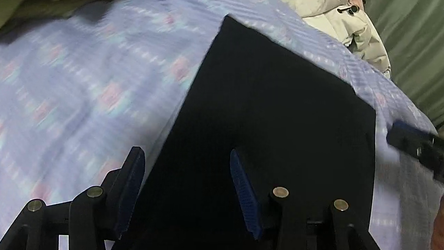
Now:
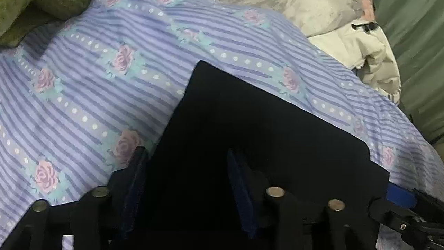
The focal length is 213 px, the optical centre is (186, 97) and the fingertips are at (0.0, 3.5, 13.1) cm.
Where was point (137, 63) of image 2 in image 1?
[181, 22]
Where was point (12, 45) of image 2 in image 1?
[66, 16]
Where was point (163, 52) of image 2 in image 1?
[198, 15]
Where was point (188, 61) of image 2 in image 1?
[216, 21]
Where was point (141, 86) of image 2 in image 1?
[184, 36]
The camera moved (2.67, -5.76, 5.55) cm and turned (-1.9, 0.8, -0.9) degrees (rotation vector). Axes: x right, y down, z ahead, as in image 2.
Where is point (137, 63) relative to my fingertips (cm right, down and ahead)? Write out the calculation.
Match in image 1: (181, 22)
Lens distortion: too large to triangulate
Estimated depth ≈ 14.5 cm
Right of the camera = (x - centre x) * depth / focal length = (137 - 186) * 14.5 / 213 = -3.3 cm
Down from the camera = (y - centre y) * depth / focal length = (63 - 97) * 14.5 / 213 = -2.3 cm
From the fingertips = (right, down, depth) - fingertips = (-3.3, -2.3, 14.5) - (0.0, 3.5, 13.1) = (-3.3, -5.8, 1.4) cm
If I closed now, would that point be between the fingertips? no
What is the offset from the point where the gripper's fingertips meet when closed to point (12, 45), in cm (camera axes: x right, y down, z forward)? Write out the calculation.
Match in image 1: (66, 16)
Lens distortion: too large to triangulate
Estimated depth ≈ 15.4 cm
Right of the camera ≈ -17.3 cm
Down from the camera ≈ -5.2 cm
From the fingertips = (right, down, depth) - fingertips = (-17.3, -5.2, 15.4) - (0.0, 3.5, 13.1) = (-17.3, -8.7, 2.3) cm
If I closed now, would that point be between the fingertips? no
